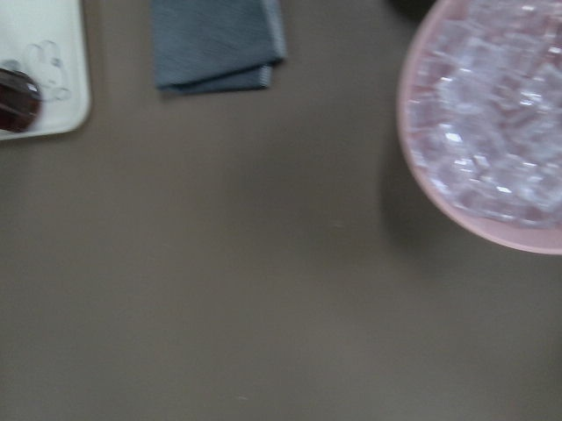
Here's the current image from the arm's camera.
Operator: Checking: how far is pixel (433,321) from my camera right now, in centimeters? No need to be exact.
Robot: 39 cm
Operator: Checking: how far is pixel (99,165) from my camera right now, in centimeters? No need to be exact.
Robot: 45 cm
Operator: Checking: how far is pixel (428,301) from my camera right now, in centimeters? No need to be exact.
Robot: 38 cm
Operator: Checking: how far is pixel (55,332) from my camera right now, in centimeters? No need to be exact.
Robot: 50 cm
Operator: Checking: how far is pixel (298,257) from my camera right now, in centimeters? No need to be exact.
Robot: 41 cm
